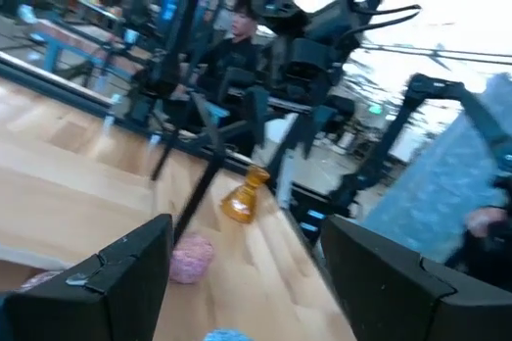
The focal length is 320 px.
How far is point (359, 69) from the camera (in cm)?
373.1
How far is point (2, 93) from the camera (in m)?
0.61
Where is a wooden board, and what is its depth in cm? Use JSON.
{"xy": [260, 295], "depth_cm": 40.0}
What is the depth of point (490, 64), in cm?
306.2
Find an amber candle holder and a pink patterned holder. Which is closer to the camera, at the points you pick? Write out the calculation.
Amber candle holder: pixel (239, 202), depth ~ 58.3 cm
Pink patterned holder: pixel (193, 253), depth ~ 34.6 cm
Depths: 34.6 < 58.3
Answer: pink patterned holder
